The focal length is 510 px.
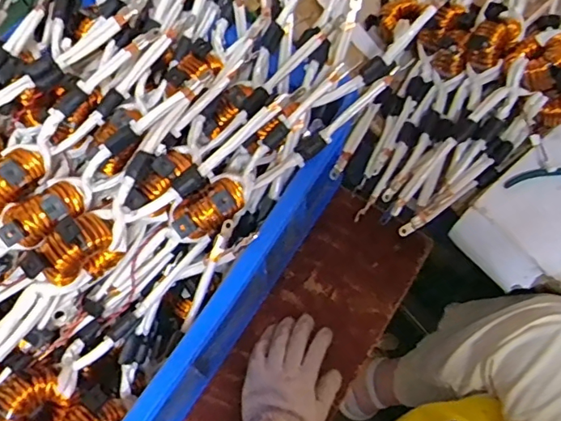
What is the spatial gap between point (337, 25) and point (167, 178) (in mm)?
260

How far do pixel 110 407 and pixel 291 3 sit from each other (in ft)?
1.608

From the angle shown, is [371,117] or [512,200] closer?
[512,200]

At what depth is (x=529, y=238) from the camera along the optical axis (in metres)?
0.613

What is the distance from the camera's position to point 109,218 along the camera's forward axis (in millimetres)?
517

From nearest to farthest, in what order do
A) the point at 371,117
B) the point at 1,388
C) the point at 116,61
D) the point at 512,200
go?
the point at 1,388 < the point at 116,61 < the point at 512,200 < the point at 371,117

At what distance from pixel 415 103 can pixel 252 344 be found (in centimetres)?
40.3

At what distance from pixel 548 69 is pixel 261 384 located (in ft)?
1.714

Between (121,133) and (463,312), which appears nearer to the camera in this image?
(121,133)

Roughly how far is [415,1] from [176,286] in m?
0.535

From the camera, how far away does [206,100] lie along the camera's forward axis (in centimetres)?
56.9

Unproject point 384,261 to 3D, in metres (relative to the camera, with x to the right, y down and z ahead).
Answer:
(0.152, 0.074, 0.747)

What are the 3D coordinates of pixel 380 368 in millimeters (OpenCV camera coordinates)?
(166, 264, 848)

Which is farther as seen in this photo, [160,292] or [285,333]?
[285,333]

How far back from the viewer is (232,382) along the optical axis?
0.669 m

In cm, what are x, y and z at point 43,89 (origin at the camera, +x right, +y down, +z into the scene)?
(-26.3, -13.4, 58.4)

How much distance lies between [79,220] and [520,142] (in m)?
0.539

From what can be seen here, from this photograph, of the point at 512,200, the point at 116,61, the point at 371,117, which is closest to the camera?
the point at 116,61

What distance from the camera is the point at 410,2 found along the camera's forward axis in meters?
0.759

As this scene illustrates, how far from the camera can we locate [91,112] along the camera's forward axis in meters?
0.584

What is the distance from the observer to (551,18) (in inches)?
25.96

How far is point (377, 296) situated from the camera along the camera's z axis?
27.97 inches

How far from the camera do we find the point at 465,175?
2.181 ft
